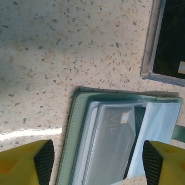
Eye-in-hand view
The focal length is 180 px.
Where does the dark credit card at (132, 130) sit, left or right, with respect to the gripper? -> right
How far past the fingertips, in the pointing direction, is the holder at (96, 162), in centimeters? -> 4.3
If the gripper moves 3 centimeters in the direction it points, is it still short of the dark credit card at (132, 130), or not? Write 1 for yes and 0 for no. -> 1
